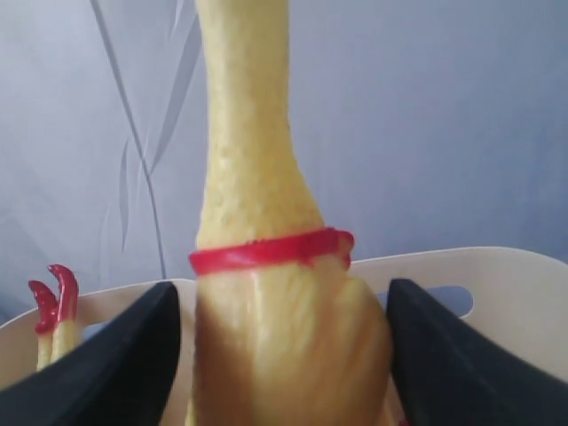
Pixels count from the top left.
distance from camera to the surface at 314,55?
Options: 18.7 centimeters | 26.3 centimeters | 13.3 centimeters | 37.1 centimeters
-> 37.1 centimeters
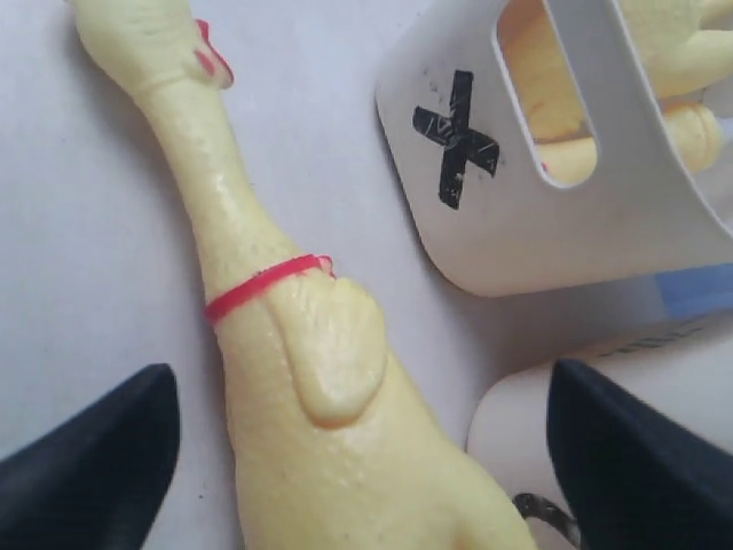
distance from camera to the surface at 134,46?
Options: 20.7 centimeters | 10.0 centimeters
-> 20.7 centimeters
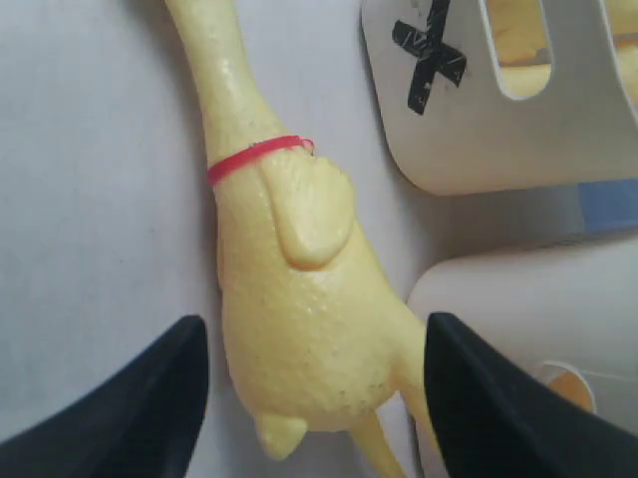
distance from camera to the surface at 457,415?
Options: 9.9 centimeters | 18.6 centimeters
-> 9.9 centimeters
